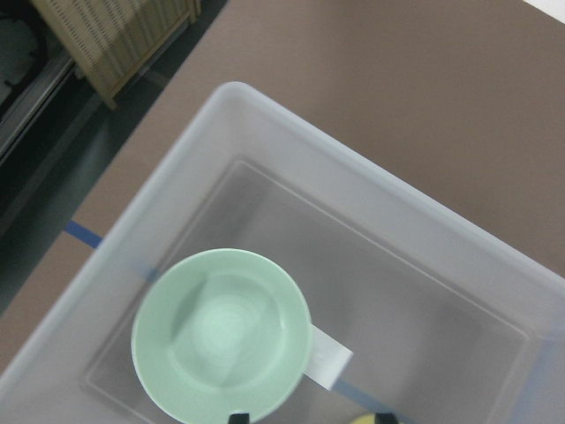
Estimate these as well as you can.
1. camera to the spot at (x=77, y=149) distance pls
Measure in millimeters. No need to be exact.
1106 millimeters.
2. how far away is the spot at (x=558, y=66) from the camera in this shot
Measure in millimeters. No need to be exact.
354 millimeters.
3. Find the real distance, not the image one, between the spot at (x=77, y=149) and the spot at (x=215, y=248). Measure in millimeters. No need to be exact.
963 millimeters.
4. If you measured straight from the spot at (x=254, y=219) to the spot at (x=526, y=265) with a ruler, what would you get? Measure in millimeters. No need to be exact.
183 millimeters.
5. Camera-to-spot at (x=126, y=301) range? Measure in millimeters. No need to be exact.
296 millimeters.
